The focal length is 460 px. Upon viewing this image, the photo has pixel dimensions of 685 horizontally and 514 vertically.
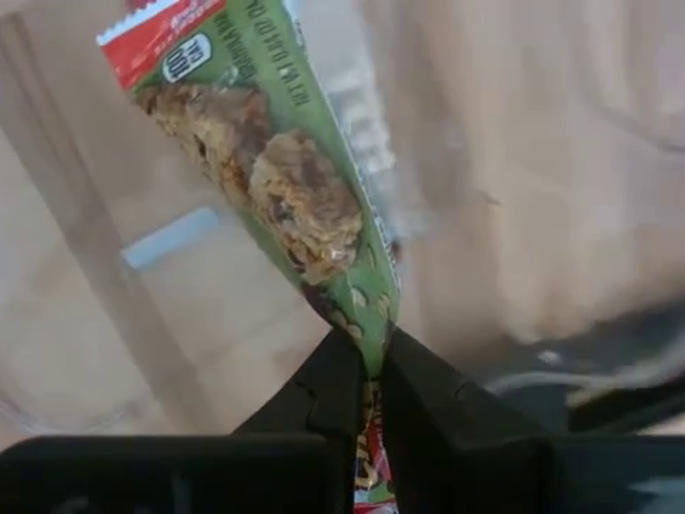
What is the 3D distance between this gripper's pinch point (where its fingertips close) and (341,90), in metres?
0.112

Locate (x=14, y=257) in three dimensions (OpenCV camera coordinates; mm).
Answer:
(-128, 0, 173)

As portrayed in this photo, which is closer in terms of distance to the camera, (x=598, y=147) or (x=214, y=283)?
(x=214, y=283)

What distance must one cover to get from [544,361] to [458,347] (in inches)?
2.23

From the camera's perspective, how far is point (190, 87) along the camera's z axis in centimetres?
9.3

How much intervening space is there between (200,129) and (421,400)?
0.067 m

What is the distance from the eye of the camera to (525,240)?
23.4 centimetres

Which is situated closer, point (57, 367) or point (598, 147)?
point (57, 367)

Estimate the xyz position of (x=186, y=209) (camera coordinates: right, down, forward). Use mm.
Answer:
(-63, -19, 183)

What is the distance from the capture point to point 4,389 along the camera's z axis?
0.192 metres

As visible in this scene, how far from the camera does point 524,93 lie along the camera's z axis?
0.204 m

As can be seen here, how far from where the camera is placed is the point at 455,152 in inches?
8.11

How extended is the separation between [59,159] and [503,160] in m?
0.184

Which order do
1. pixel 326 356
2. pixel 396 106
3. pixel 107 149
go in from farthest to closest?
1. pixel 396 106
2. pixel 107 149
3. pixel 326 356

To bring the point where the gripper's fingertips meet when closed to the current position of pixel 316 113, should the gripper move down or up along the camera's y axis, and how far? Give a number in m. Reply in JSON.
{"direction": "up", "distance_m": 0.048}

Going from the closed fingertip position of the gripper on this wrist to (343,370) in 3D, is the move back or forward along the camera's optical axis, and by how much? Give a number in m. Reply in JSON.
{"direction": "back", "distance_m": 0.030}

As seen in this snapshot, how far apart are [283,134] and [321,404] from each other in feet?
0.178

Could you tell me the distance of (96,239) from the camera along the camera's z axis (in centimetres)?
17.9

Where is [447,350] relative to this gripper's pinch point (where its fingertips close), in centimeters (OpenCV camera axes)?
(5.0, 3.0, 13.8)

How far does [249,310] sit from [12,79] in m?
0.124

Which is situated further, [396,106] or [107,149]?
[396,106]

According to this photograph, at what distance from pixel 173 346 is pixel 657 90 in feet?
0.825

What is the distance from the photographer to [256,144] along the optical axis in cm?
9.3

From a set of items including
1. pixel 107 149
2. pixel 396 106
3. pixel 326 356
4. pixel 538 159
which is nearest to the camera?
pixel 326 356

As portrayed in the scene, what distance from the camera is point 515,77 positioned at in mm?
200

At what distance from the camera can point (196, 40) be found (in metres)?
0.091

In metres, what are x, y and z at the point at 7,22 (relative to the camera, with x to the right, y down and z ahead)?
(-0.110, -0.077, 0.145)
